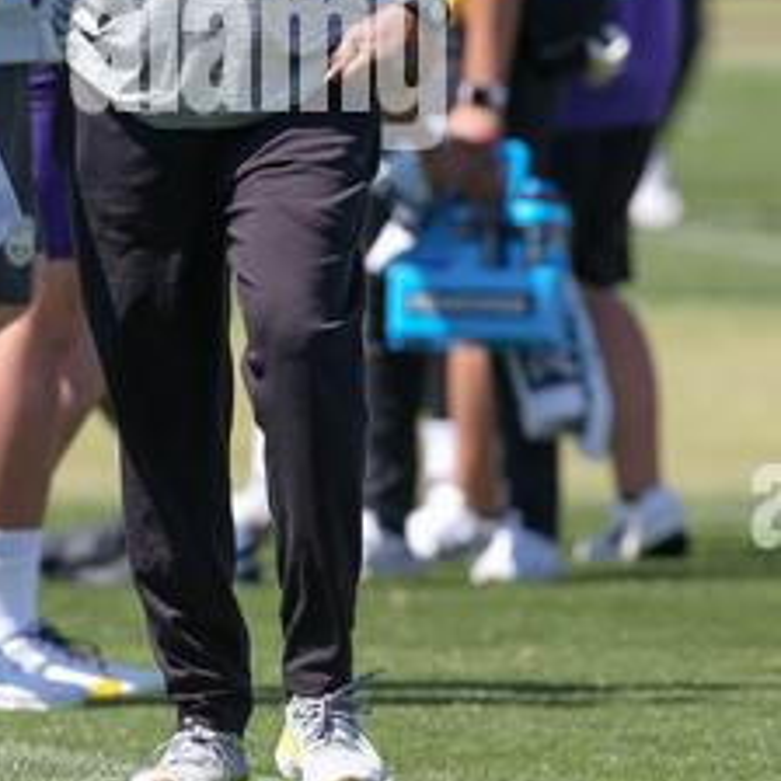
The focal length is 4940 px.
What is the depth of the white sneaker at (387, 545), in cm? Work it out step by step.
Edge pixels: (367, 509), (367, 580)
Real size across the view ≈ 16.3 cm
Apparent size = 580 - 509 = 71 px
Distance from the camera = focal length · real size / apparent size = 4940 · 16.3 / 71 = 1134.1 cm
